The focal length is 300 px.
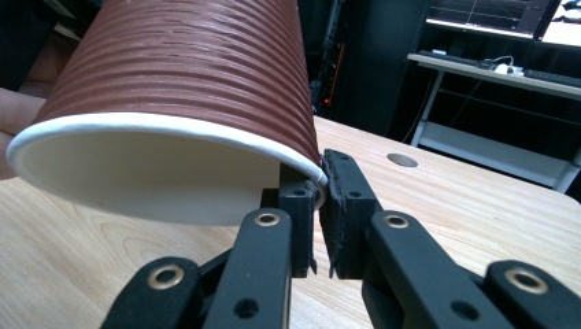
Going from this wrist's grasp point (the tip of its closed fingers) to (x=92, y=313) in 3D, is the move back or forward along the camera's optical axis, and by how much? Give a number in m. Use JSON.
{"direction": "forward", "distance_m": 0.069}

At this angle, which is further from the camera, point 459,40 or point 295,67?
point 459,40

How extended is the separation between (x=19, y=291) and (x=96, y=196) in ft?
0.417

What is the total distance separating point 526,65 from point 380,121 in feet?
2.745

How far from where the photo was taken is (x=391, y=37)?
5.055 feet

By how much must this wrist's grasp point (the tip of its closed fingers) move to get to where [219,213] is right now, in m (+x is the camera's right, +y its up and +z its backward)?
(-0.049, -0.021, -0.057)

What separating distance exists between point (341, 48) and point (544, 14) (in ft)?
3.165

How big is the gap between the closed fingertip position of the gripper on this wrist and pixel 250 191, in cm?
6.7

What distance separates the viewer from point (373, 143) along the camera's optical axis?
0.540 meters

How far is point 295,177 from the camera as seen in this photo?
0.295 ft

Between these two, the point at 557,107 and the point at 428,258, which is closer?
the point at 428,258

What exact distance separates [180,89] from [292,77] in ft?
0.128

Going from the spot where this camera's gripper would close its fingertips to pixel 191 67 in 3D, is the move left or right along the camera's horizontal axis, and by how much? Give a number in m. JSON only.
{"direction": "left", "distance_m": 0.035}

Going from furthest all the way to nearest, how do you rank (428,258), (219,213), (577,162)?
(577,162), (219,213), (428,258)

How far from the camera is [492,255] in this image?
0.962ft

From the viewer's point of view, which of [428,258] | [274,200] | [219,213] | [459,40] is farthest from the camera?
[459,40]

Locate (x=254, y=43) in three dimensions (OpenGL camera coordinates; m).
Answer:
(-0.011, 0.038, -0.093)

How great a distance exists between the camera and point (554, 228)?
36.2 cm

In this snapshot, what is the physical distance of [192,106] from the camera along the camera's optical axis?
0.074 metres

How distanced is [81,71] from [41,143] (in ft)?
0.077

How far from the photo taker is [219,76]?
0.261ft

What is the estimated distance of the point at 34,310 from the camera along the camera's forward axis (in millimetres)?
177

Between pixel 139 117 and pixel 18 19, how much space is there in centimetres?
14.3

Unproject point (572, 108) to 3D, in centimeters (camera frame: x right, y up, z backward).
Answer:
(139.3, 27.3, -146.2)

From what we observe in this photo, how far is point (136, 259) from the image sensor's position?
223 mm

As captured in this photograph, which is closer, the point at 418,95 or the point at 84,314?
the point at 84,314

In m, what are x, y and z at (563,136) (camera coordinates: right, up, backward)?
(1.403, 0.143, -1.516)
